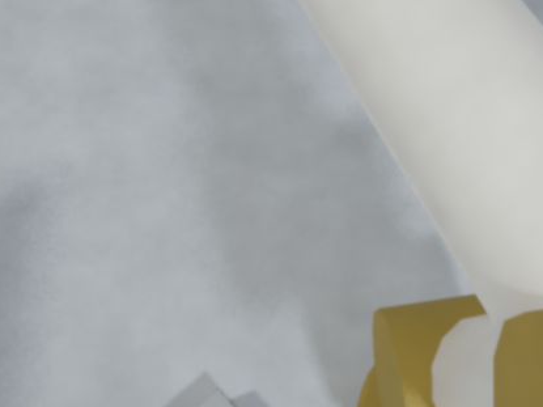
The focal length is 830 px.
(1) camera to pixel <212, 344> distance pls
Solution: 637 mm
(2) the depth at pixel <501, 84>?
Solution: 260 mm
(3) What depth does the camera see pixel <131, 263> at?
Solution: 669 mm
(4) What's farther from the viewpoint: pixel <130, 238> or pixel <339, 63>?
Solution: pixel <130, 238>
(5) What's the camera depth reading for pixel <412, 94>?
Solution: 279 mm
